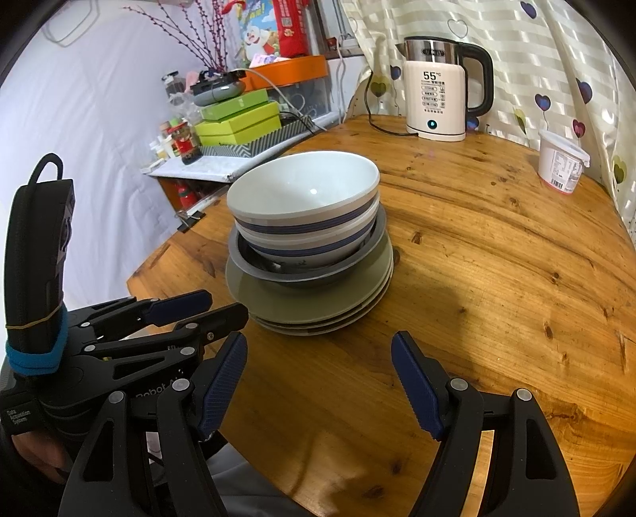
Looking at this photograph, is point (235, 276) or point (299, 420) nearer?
point (299, 420)

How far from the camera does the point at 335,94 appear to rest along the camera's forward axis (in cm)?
67.6

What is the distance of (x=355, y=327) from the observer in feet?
0.63

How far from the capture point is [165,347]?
0.333ft

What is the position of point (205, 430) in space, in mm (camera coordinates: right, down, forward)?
(-35, 50, 58)

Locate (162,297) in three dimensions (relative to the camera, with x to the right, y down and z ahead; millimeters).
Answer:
(-195, 35, 262)

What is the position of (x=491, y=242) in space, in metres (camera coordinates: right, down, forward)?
(0.192, -0.031, 0.220)

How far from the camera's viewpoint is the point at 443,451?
0.04m

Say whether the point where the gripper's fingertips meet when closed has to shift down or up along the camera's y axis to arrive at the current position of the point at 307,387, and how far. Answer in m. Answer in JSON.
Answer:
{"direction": "down", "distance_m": 0.050}

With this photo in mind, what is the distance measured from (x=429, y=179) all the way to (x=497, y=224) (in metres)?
0.13

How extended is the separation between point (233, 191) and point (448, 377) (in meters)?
0.18

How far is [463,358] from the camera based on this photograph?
15.3 cm

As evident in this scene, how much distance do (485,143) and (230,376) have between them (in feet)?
2.05

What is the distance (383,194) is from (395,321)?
0.625ft

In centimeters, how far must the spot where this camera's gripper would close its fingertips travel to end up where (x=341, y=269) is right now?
4.6

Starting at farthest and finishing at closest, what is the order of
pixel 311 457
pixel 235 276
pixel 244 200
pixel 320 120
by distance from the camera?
pixel 320 120 > pixel 235 276 > pixel 244 200 > pixel 311 457

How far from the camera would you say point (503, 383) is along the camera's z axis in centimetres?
12.9

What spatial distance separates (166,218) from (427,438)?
1.26 metres

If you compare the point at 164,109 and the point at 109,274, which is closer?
the point at 164,109

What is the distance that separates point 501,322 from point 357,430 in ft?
0.48

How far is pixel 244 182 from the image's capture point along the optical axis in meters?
0.19

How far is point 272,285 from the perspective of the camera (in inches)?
7.68

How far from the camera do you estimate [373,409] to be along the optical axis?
5.76 inches

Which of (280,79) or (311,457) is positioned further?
(280,79)

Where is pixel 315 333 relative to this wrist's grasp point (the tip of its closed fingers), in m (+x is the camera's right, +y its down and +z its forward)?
(-0.003, 0.011, 0.050)

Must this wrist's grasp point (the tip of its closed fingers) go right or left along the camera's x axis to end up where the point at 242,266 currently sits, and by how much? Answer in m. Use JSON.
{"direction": "left", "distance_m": 0.054}

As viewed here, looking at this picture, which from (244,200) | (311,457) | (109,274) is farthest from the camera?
(109,274)
